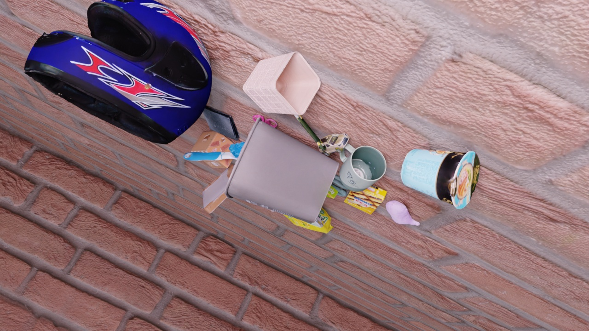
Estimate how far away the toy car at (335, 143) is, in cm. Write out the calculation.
Edges: (319, 148), (349, 137)
Physical size ≈ 7.3 cm
Size in the image = √((349 - 319)² + (148 - 137)²) = 32 px
Focal length ≈ 420 px
Distance from the camera = focal length · physical size / size in the image = 420 · 7.3 / 32 = 95.8 cm
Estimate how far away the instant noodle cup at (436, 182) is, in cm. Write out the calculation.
Edges: (400, 177), (478, 177)
Physical size ≈ 15.1 cm
Size in the image = 478 - 400 = 78 px
Distance from the camera = focal length · physical size / size in the image = 420 · 15.1 / 78 = 81.3 cm
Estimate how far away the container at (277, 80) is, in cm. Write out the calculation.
Edges: (243, 84), (321, 83)
Physical size ≈ 14.8 cm
Size in the image = √((321 - 243)² + (84 - 83)²) = 78 px
Distance from the camera = focal length · physical size / size in the image = 420 · 14.8 / 78 = 79.7 cm
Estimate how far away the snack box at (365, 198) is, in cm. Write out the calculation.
Edges: (349, 191), (379, 205)
Physical size ≈ 9.1 cm
Size in the image = √((379 - 349)² + (205 - 191)²) = 33 px
Distance from the camera = focal length · physical size / size in the image = 420 · 9.1 / 33 = 115.8 cm
